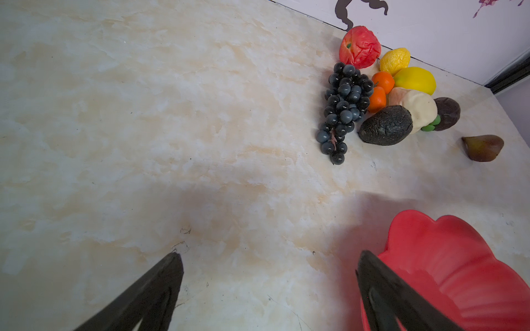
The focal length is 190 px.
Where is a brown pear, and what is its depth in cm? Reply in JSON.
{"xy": [482, 147], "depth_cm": 36.4}
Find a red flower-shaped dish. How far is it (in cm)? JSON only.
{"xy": [459, 258], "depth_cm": 23.6}
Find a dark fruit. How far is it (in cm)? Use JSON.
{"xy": [447, 113], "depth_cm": 34.2}
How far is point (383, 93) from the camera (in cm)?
32.8
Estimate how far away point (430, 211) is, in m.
0.294
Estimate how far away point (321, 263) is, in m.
0.212
